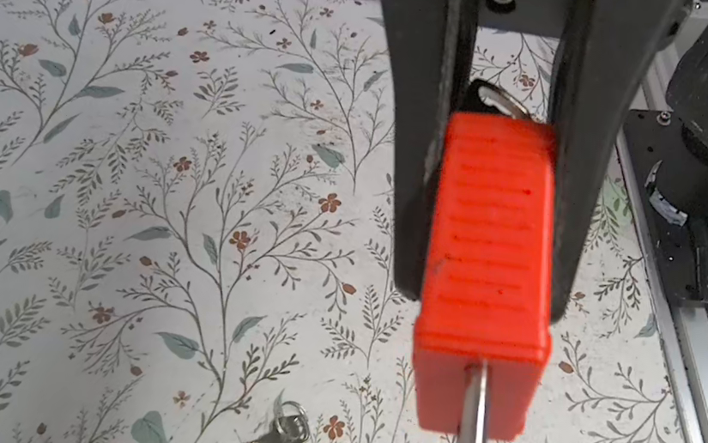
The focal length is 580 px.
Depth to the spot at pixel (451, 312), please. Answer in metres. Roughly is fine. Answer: 0.08 m or so.
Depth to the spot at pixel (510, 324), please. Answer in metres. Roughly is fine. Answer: 0.08 m or so.
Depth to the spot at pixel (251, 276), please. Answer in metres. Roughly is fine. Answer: 0.45 m or so.
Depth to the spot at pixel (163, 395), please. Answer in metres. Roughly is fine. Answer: 0.39 m or so.
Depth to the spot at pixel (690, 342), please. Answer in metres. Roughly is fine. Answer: 0.39 m or so.
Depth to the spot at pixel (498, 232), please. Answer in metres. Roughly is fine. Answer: 0.09 m or so.
